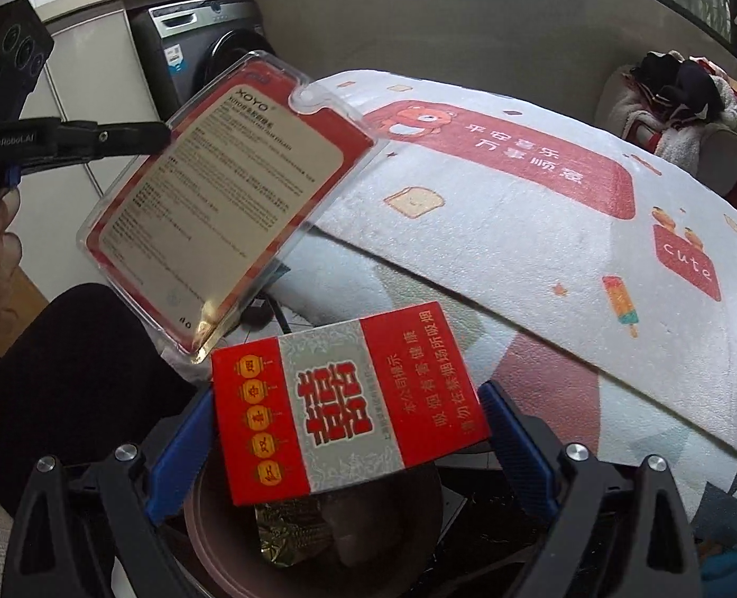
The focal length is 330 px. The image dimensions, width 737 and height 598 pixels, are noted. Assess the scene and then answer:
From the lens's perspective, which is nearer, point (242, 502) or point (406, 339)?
point (242, 502)

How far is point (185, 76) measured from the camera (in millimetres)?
605

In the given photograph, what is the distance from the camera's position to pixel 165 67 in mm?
532

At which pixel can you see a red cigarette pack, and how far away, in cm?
(346, 408), 9.7 cm

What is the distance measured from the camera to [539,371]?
16.1 centimetres

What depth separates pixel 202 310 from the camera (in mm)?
146

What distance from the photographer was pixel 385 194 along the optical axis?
275 mm

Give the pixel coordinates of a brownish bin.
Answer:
[225, 549]

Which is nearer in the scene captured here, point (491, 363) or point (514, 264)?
point (491, 363)

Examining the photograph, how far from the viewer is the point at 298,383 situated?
100 millimetres

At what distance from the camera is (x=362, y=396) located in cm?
9.9

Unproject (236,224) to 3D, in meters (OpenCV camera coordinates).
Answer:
(-0.064, -0.036, 0.146)

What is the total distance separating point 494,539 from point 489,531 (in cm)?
1.9

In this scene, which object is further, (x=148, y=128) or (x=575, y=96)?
(x=575, y=96)

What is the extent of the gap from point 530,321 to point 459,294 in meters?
0.048

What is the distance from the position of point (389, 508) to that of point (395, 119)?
1.708 feet

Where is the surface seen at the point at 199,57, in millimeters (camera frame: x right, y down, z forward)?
(-459, -672, 624)

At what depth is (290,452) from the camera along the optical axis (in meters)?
0.089
